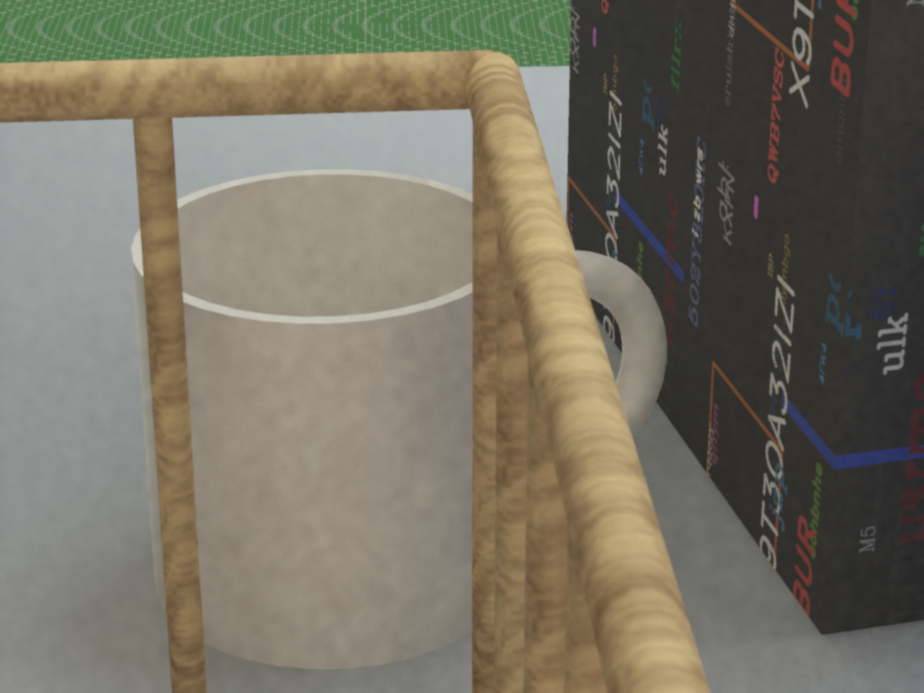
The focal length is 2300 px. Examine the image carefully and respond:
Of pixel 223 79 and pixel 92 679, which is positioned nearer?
pixel 223 79

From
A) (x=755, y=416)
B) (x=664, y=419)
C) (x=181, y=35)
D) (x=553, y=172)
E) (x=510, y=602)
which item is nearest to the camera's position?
(x=510, y=602)

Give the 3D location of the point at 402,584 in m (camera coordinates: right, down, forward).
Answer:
(-0.012, 0.049, 0.474)

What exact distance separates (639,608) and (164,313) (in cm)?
18.6

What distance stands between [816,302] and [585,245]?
0.168m

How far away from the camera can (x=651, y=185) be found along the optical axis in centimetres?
57.0

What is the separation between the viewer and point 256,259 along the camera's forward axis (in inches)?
20.38

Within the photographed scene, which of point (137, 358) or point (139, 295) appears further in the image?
point (137, 358)

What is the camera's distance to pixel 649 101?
0.564 metres

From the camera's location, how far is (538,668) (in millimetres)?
333

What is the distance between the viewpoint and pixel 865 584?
19.16 inches

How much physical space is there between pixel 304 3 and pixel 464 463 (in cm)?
259.5

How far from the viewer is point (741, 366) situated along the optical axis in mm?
520

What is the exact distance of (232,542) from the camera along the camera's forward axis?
471 mm

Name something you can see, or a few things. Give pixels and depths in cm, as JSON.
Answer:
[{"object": "mug", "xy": [342, 410], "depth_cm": 45.3}]

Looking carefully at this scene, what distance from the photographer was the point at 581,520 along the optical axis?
0.831 ft

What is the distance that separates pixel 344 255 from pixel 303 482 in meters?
0.079

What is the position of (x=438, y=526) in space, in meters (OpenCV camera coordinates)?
(-0.005, 0.037, 0.473)
